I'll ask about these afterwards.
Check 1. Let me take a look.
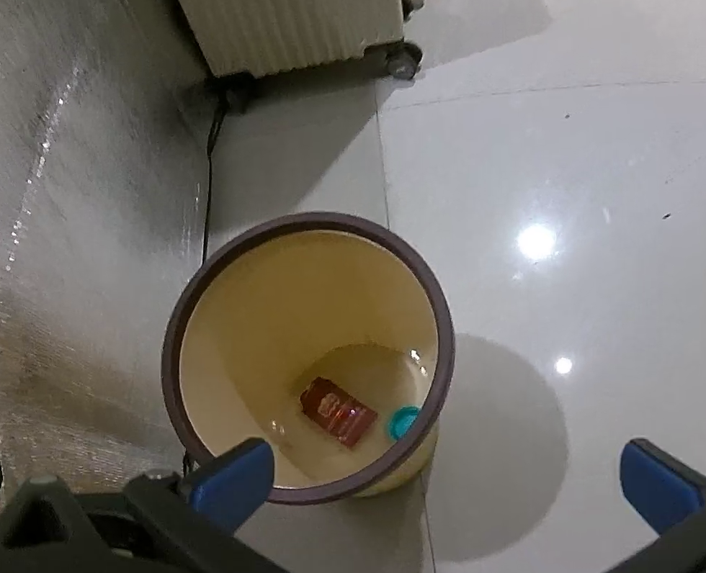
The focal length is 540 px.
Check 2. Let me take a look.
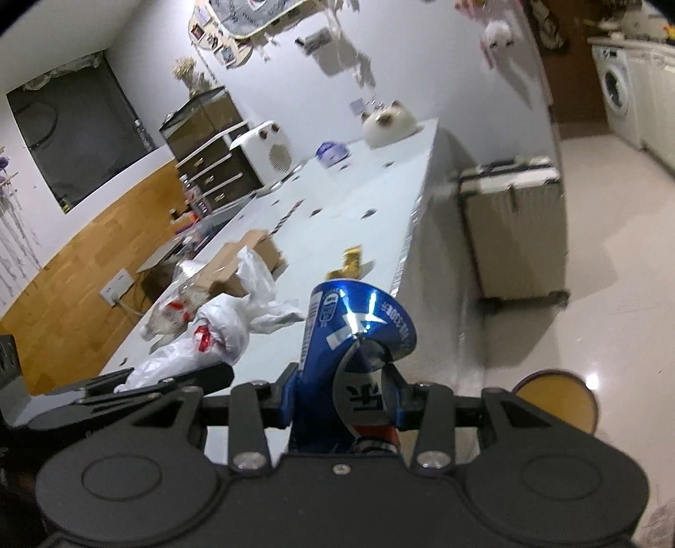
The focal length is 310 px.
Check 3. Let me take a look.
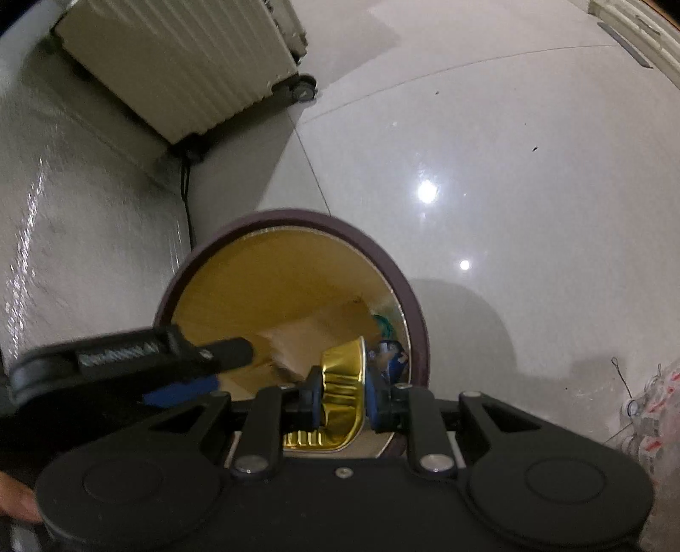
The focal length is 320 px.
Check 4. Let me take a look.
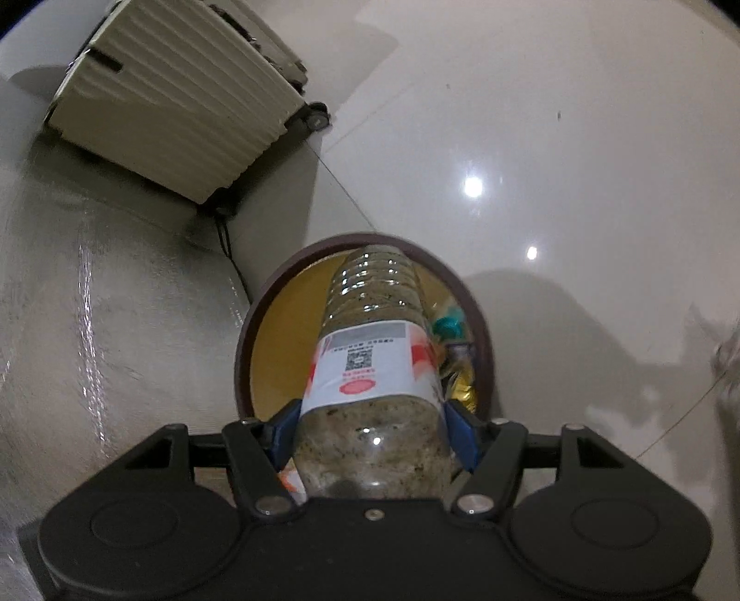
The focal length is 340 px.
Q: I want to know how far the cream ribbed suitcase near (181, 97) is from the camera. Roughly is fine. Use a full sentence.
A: The cream ribbed suitcase near (181, 97) is at a depth of 18 inches.
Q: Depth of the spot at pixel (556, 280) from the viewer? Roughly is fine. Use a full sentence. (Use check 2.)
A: The camera sees the spot at pixel (556, 280) at a depth of 38 inches.
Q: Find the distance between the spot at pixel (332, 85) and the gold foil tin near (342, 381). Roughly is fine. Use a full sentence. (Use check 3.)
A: Measured point to point, the spot at pixel (332, 85) and the gold foil tin near (342, 381) are 29 inches apart.
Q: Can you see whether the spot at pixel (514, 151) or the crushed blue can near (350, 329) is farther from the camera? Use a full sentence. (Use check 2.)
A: Of the spot at pixel (514, 151) and the crushed blue can near (350, 329), the more distant from the viewpoint is the spot at pixel (514, 151).
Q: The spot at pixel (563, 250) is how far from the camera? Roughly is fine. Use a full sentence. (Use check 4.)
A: Seen from the camera, the spot at pixel (563, 250) lies at a depth of 18 inches.
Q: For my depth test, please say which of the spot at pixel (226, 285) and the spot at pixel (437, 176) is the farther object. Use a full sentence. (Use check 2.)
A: As for the spot at pixel (226, 285) and the spot at pixel (437, 176), the farther away is the spot at pixel (437, 176).
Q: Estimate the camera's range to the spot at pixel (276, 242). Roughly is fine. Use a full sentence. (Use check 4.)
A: The camera's distance to the spot at pixel (276, 242) comes out to 27 inches.
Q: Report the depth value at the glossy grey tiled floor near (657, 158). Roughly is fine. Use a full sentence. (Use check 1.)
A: The depth of the glossy grey tiled floor near (657, 158) is 29 inches.
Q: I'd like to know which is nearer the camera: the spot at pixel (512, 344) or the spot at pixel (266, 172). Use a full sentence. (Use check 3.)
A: The nearer to the camera, of the spot at pixel (512, 344) and the spot at pixel (266, 172), is the spot at pixel (512, 344).
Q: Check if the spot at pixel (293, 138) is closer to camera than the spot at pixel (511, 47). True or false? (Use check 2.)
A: false
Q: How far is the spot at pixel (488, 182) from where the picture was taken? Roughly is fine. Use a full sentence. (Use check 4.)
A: The camera is separated from the spot at pixel (488, 182) by 20 inches.
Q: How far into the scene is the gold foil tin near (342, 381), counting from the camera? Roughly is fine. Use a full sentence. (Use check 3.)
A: The gold foil tin near (342, 381) has a depth from the camera of 5 inches.
